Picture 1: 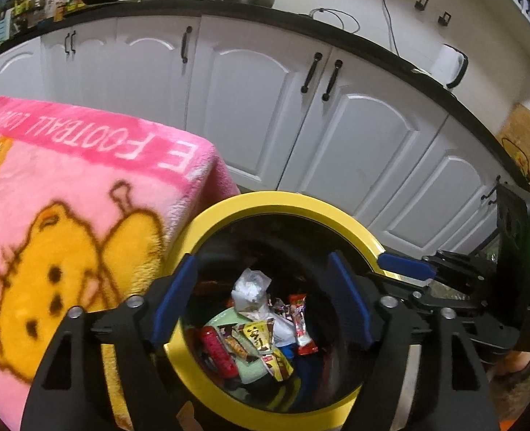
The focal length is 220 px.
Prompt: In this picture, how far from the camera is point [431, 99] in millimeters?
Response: 428 mm

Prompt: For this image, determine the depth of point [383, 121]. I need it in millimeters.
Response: 533 mm

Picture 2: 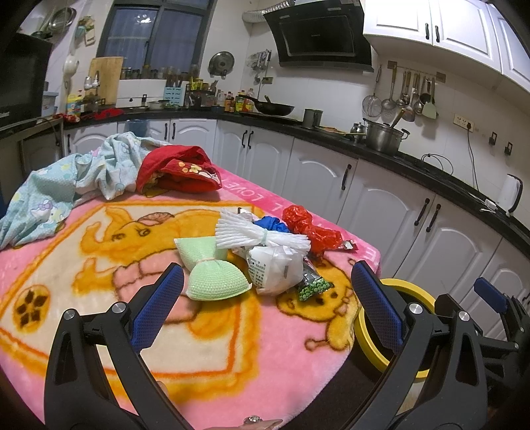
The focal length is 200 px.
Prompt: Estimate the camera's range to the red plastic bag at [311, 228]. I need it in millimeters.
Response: 350 mm

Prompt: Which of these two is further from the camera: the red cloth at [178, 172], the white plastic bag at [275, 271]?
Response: the red cloth

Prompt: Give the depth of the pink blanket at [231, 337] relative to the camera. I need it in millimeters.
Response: 205 mm

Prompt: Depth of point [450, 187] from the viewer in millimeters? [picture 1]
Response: 584 mm

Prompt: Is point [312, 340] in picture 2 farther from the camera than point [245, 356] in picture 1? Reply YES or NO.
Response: NO

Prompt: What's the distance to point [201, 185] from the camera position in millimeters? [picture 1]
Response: 224 mm

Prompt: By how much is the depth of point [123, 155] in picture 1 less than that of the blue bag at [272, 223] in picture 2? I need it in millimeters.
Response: 146 mm

